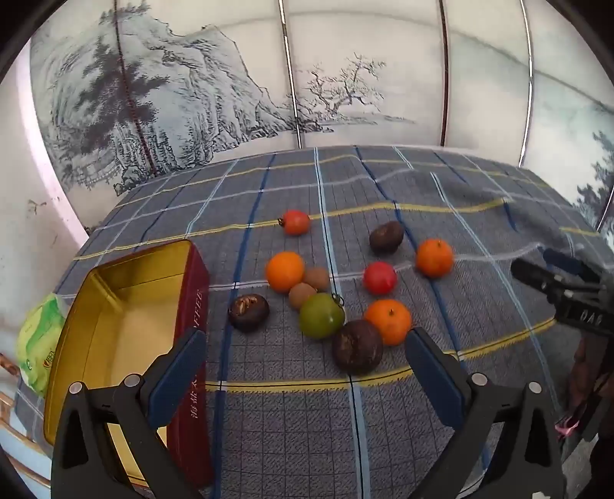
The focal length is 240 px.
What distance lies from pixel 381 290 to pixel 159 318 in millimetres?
231

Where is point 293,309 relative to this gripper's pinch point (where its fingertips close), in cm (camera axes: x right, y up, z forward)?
(-1.1, -1.0, 8.4)

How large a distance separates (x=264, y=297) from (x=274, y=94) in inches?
24.35

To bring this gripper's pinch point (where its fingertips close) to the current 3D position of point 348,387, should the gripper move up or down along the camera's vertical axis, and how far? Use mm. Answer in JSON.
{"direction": "down", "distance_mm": 60}

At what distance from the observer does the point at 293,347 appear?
7.34 inches

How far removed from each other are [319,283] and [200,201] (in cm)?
31.9

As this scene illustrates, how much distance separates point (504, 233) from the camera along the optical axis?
25.6 cm

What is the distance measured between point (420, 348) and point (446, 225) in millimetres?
261

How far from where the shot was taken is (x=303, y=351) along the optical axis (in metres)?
0.183

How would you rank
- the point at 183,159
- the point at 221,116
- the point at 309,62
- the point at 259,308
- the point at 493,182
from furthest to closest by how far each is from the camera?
the point at 183,159 → the point at 221,116 → the point at 309,62 → the point at 493,182 → the point at 259,308

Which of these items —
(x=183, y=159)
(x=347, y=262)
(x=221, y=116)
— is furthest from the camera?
(x=183, y=159)

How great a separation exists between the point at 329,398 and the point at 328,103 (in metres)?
0.719

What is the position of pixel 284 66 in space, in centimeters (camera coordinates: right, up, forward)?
(-5.9, 55.1, 50.3)

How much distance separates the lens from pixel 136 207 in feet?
1.505

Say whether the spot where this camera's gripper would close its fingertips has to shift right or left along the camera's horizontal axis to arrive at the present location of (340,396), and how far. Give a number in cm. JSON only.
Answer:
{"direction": "right", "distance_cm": 2.6}

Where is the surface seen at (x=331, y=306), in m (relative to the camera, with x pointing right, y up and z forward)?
(0.020, -0.034, 0.173)

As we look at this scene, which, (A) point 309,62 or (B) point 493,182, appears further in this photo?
(A) point 309,62

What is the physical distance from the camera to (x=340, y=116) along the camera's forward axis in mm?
616

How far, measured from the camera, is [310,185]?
1.298 feet

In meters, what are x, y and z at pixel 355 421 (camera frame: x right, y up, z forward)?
(0.035, -0.113, 0.136)

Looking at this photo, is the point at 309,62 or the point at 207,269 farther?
the point at 309,62

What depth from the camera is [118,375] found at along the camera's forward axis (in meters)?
0.164

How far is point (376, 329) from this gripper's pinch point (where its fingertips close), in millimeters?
60

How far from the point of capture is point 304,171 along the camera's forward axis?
0.447 metres

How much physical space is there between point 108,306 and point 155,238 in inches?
5.63

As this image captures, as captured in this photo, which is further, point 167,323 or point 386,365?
point 167,323

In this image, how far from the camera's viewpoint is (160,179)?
0.574 meters
